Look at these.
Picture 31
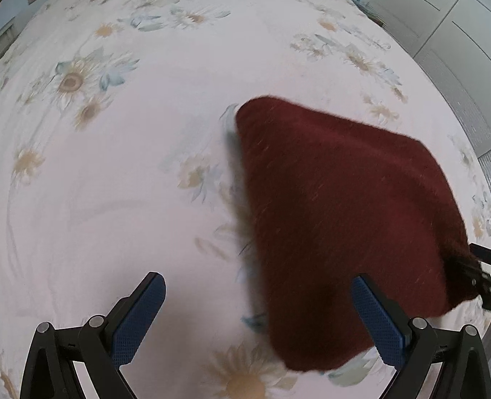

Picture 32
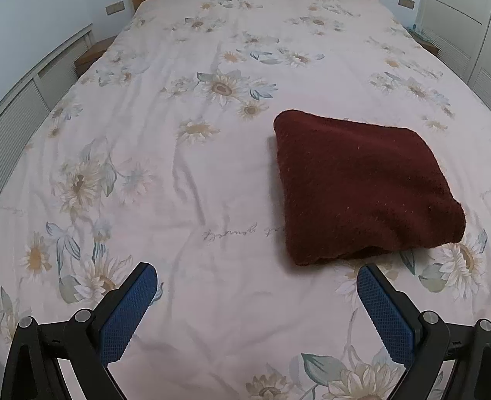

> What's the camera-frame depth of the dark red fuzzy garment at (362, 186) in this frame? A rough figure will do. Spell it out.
twenty-six centimetres
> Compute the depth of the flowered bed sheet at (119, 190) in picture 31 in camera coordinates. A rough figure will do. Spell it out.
twenty centimetres
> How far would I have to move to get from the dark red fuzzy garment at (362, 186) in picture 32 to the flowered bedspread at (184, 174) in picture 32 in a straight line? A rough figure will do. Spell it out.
twenty-six centimetres
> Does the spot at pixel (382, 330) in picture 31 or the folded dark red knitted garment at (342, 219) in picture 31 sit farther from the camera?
the folded dark red knitted garment at (342, 219) in picture 31
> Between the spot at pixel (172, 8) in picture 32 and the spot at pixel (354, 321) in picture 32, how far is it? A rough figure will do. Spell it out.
one hundred forty-seven centimetres
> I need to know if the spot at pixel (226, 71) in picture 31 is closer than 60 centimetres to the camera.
yes
